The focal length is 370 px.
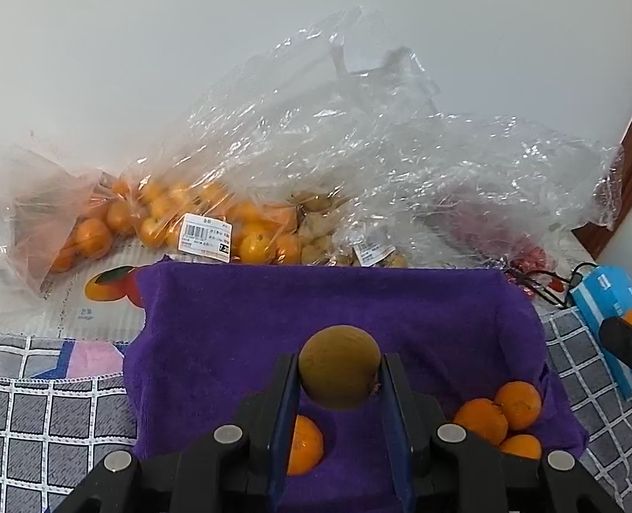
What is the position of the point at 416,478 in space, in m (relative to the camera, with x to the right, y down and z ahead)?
(0.021, 0.047, 0.065)

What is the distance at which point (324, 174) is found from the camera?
0.350 metres

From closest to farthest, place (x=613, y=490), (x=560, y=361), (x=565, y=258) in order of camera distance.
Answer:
(x=613, y=490)
(x=560, y=361)
(x=565, y=258)

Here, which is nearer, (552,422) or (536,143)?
(536,143)

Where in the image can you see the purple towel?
(404,311)

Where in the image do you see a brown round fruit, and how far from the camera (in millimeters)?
[340, 366], 108 millimeters

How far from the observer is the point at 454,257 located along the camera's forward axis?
0.364 metres

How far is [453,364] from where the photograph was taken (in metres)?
0.302

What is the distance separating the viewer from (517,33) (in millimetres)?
328

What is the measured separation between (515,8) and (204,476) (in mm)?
480

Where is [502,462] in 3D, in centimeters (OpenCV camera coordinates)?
(4.1, 4.6, 6.5)

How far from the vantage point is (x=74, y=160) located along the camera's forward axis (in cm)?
35.3

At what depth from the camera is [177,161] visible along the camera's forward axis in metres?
0.311

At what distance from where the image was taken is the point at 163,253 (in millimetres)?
350

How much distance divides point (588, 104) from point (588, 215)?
0.172m

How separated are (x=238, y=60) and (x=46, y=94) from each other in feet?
0.723

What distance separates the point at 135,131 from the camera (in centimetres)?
35.0

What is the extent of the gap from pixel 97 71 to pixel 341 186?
28.7 centimetres

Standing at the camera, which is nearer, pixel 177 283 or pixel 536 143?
pixel 536 143
